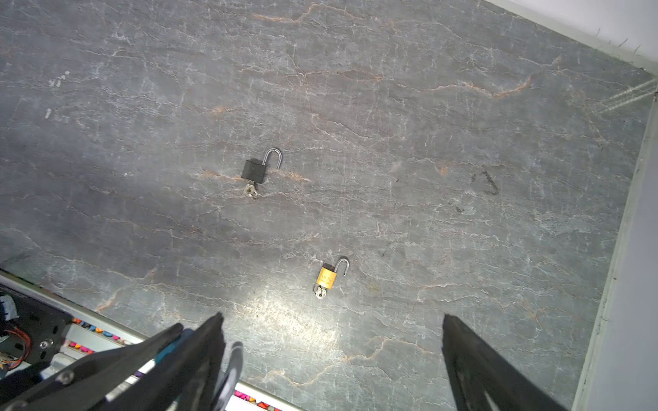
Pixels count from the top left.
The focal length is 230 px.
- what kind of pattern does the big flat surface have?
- marble-like veins
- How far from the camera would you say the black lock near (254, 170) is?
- Roughly 36.2 cm.
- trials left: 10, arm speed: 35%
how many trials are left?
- 10 trials
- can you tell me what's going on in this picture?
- two small open padlocks with keys in them are lying on a grey stone-look surface, with dark gripper fingers at the bottom edge.
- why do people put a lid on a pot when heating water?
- it keeps the heat in so the water boils faster.
